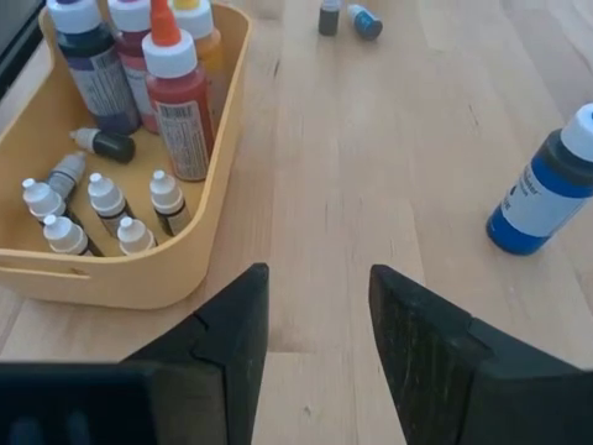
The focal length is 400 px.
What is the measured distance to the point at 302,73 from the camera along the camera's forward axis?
0.352 m

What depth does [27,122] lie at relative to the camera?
0.242 metres

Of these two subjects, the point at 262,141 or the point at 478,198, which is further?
the point at 262,141

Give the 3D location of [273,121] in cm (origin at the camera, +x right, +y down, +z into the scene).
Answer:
(-1.8, -7.9, 31.5)

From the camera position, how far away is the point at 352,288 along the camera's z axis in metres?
0.234

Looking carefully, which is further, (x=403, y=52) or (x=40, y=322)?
(x=403, y=52)

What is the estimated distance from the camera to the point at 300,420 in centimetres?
19.1

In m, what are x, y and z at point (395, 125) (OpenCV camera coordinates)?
(0.078, -0.076, 0.316)

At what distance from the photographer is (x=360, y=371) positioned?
206 millimetres

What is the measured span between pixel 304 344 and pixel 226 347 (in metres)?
0.157

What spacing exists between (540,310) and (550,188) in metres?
0.072

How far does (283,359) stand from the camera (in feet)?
0.684

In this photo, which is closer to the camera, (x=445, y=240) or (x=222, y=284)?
(x=222, y=284)

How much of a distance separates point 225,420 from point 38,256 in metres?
0.128

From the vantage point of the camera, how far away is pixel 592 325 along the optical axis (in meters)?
0.226

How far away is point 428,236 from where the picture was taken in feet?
0.841

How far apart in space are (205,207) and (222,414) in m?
0.121
